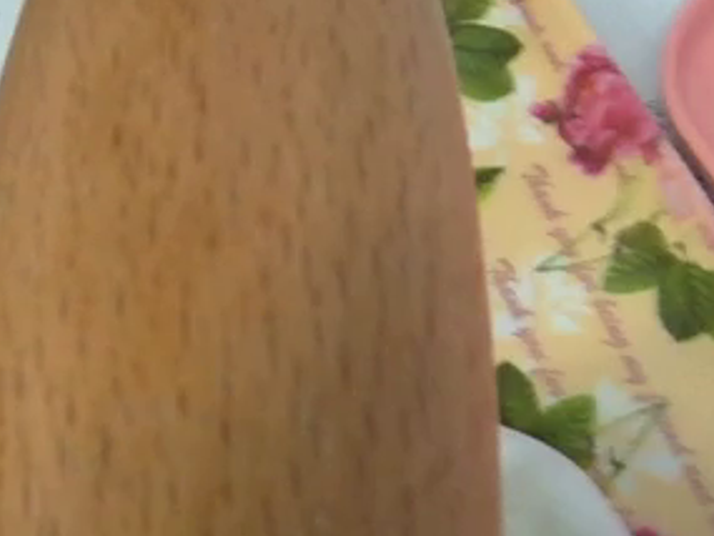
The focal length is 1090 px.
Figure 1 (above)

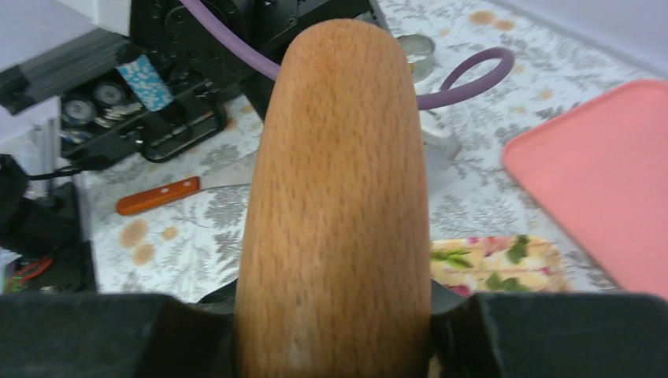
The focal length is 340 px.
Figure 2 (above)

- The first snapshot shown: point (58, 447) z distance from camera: 54 millimeters
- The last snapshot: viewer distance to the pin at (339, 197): 56 millimeters
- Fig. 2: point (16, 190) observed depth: 374 millimeters
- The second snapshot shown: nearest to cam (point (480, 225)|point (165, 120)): point (480, 225)
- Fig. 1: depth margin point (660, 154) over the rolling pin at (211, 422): 199 millimeters
